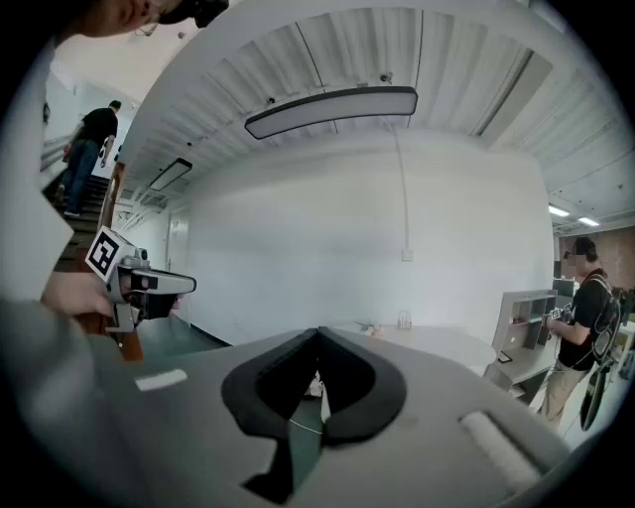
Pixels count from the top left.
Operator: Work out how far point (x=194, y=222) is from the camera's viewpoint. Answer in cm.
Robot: 190.4 centimetres.
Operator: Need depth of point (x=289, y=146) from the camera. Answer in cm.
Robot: 143.1 centimetres.
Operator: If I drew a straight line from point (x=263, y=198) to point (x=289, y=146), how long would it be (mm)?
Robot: 659 millimetres.
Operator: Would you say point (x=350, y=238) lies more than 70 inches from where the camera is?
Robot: No.
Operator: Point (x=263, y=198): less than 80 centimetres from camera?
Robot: No.
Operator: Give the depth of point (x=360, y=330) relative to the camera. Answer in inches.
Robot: 40.6 inches.
